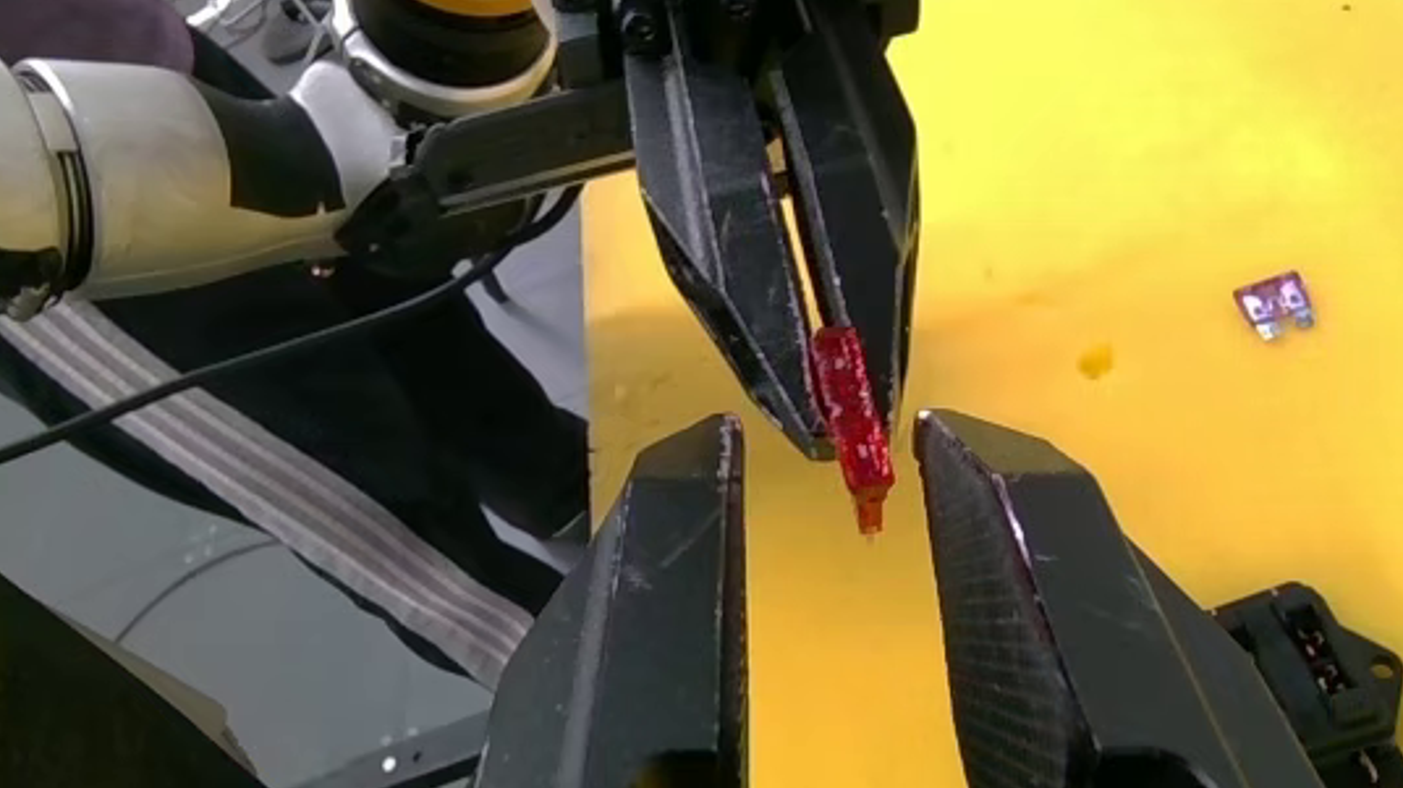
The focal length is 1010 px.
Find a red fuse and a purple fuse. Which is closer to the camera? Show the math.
Red fuse: pixel (836, 354), depth ≈ 11.3 cm
Purple fuse: pixel (1273, 302), depth ≈ 30.3 cm
Comparison: 11.3 < 30.3
Answer: red fuse
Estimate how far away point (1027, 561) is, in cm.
7.0
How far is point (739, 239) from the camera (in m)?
0.12
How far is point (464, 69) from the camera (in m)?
0.30
